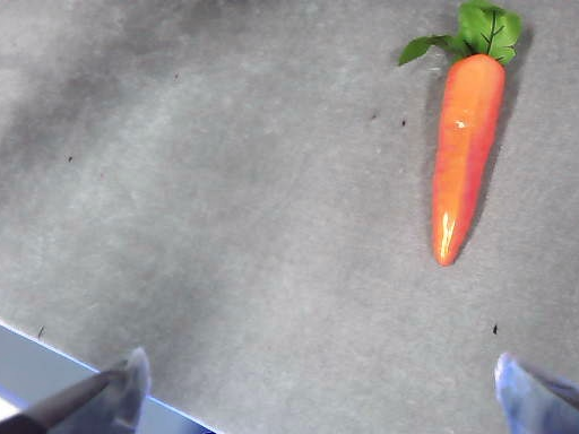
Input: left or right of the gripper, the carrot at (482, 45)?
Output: Right.
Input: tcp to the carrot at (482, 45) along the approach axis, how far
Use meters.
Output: 0.265 meters.
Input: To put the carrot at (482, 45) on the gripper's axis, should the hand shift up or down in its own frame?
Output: Up.
